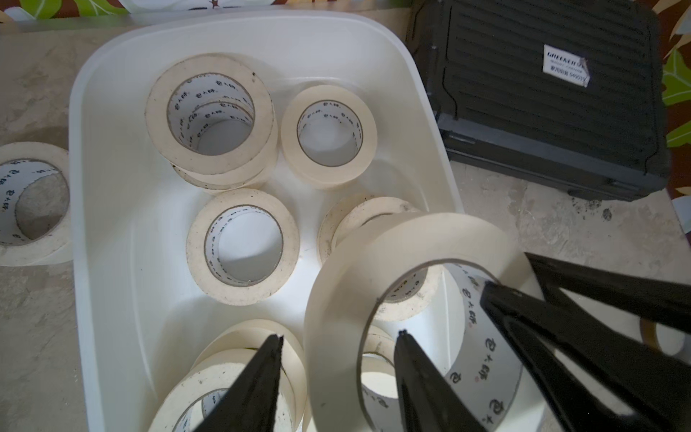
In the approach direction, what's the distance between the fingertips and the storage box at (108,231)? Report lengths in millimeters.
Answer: 117 millimeters
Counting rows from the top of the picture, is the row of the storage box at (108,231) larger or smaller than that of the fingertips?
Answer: Smaller
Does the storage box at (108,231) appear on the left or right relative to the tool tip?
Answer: Left
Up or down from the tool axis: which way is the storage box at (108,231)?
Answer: Down
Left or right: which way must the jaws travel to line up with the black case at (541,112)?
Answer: Right
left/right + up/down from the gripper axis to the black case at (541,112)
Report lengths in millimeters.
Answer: Right 244 millimeters / up 56 millimeters
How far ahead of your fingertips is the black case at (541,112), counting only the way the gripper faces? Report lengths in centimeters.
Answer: 25.4 centimeters
